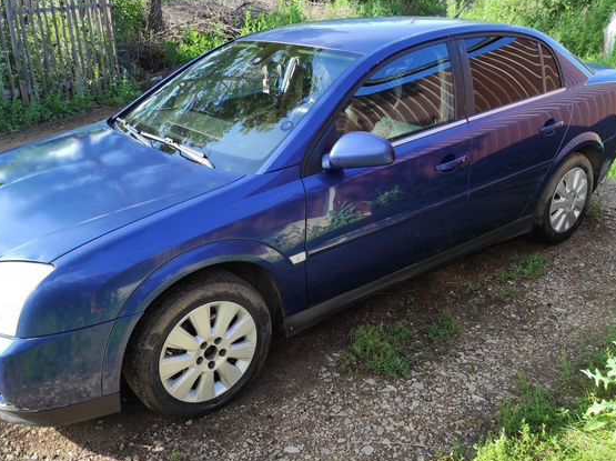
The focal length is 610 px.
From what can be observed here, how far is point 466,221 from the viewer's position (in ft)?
12.4

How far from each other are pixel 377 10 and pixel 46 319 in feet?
48.5

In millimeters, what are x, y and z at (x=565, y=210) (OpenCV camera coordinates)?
(1882, -146, 4475)

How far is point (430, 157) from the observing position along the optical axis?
3.41m

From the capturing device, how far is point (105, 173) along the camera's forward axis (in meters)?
3.01

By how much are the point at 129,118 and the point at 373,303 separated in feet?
6.30

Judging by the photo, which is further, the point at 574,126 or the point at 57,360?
the point at 574,126

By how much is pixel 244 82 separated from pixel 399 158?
3.34 ft

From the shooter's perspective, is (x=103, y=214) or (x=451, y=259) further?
(x=451, y=259)

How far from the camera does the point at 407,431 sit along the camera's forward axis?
9.47 ft

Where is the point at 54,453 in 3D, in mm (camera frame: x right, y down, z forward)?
(-1155, 1018, 2739)

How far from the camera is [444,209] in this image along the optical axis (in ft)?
11.7

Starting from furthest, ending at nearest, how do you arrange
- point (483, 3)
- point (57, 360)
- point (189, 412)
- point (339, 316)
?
point (483, 3) → point (339, 316) → point (189, 412) → point (57, 360)

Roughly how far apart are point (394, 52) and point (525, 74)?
116 centimetres

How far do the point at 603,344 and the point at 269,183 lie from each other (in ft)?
7.01

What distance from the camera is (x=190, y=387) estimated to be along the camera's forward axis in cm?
279

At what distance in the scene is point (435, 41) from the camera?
3604mm

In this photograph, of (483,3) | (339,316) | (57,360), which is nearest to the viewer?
(57,360)

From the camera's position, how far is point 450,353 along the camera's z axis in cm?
341

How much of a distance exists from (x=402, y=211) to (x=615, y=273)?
1.89 metres

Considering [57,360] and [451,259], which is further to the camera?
[451,259]

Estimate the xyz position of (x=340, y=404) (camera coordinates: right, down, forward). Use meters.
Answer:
(0.16, 0.87, 3.03)

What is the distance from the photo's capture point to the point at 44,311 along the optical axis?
2346mm
